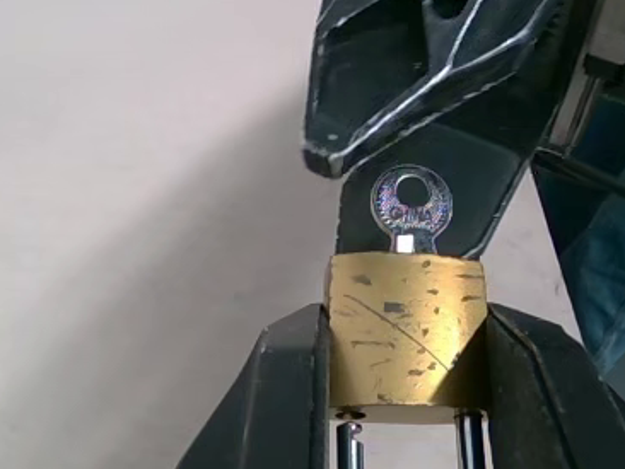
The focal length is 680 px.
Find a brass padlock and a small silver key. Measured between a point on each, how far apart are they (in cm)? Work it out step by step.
Brass padlock: pixel (405, 312), depth ≈ 9.2 cm
Small silver key: pixel (414, 227), depth ≈ 10.2 cm
Difference across the image ≈ 1.3 cm
Depth difference = 10.2 - 9.2 = 1.0 cm
Straight-line distance = √(difference across the image² + depth difference²) = √(1.3² + 1.0²) = 1.6 cm
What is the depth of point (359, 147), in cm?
8.8
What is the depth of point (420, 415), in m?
0.09
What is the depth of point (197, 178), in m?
0.27
